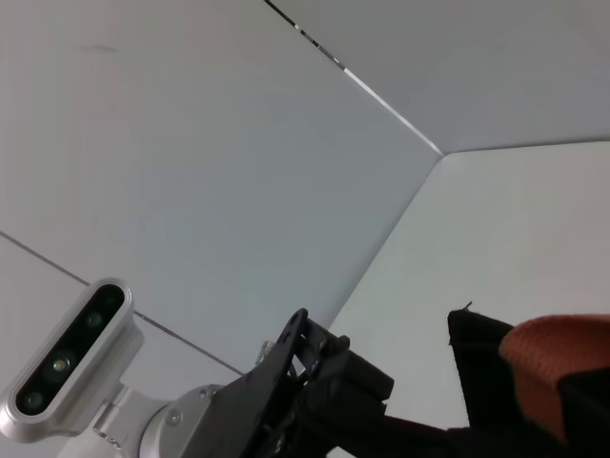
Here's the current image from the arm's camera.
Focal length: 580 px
> Tell me the distance from the viewpoint to the point at (195, 43). Give it in centimeters. A rough figure will do.
About 70 centimeters.
> Now find how far the point at (84, 193) is from the point at (467, 103). Give it in centimeters. A rough figure will do.
About 45 centimeters.
> Give the depth of the point at (350, 234) relative to the camera. Give it in centimeters. A rough figure will do.
About 80 centimeters.
> Guess how far the point at (467, 103) is from the lens. Give it in centimeters. A rough figure will do.
About 65 centimeters.
> Give me the depth of the point at (84, 193). Give it in centimeters. A rough figure will do.
About 67 centimeters.
